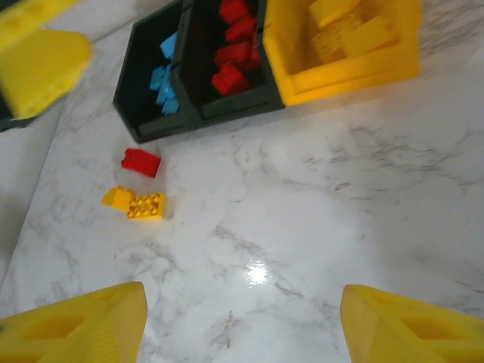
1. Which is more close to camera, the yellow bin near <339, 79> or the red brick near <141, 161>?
The nearer one is the yellow bin.
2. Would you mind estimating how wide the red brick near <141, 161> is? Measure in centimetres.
Somewhere near 3.2 centimetres.
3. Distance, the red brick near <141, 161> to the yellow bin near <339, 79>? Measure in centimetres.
Approximately 27.9 centimetres.
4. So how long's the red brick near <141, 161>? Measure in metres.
I'd say 0.048 metres.
